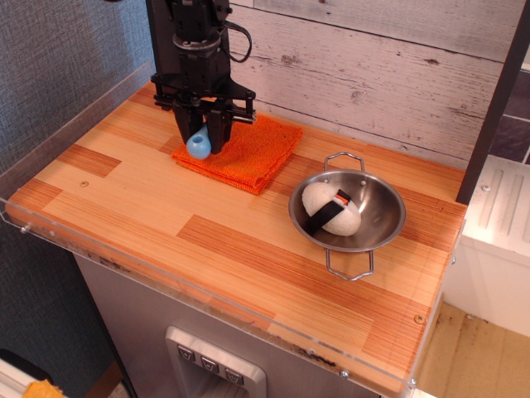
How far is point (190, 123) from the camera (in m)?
0.484
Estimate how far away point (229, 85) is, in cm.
45.7
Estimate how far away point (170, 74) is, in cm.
47.4
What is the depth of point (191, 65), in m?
0.436
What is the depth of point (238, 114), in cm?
46.0
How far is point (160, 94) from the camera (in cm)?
48.1
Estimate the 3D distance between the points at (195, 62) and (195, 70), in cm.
0.7
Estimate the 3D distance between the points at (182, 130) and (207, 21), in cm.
11.3
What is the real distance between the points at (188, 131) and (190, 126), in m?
0.005
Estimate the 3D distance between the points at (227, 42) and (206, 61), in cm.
4.1
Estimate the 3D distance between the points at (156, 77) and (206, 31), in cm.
8.2
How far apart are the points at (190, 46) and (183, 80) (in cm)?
4.0
